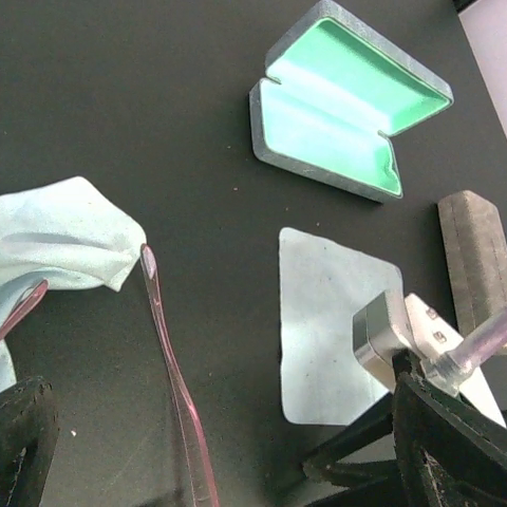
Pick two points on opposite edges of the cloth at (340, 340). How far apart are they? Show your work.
True size ~ 13.3 cm
Edge pixels: (340, 245), (340, 424)
Size in the image = 424 - 245 = 179 px
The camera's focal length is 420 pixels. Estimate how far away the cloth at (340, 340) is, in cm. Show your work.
Distance = focal length * true size / size in the image = 420 * 13.3 / 179 = 31.2 cm
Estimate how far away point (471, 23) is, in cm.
74.1
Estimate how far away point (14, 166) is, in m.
0.206
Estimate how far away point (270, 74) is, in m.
0.313
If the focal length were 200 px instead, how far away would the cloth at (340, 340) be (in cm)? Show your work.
Distance = focal length * true size / size in the image = 200 * 13.3 / 179 = 14.9 cm
